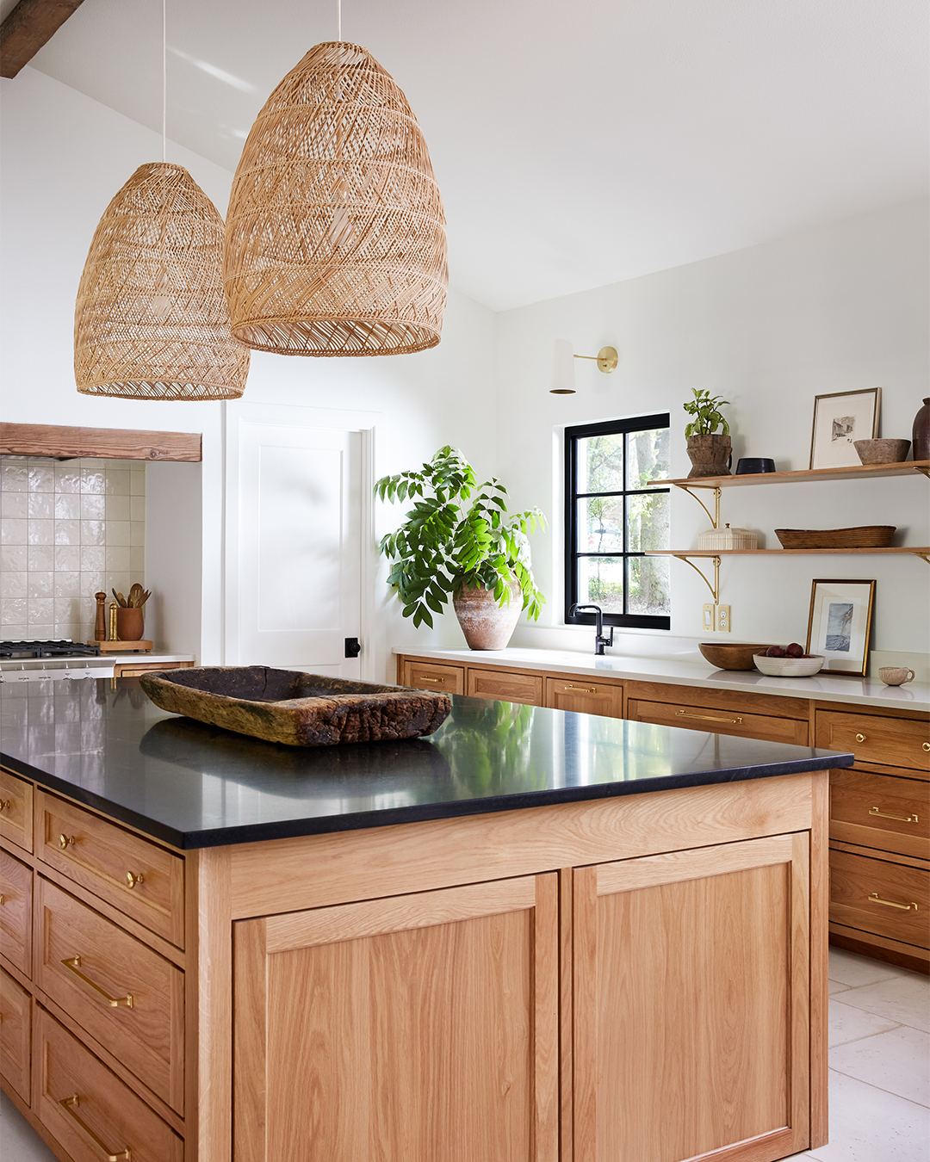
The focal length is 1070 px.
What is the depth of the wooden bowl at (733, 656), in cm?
419.9
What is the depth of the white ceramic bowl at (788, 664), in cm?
392.4
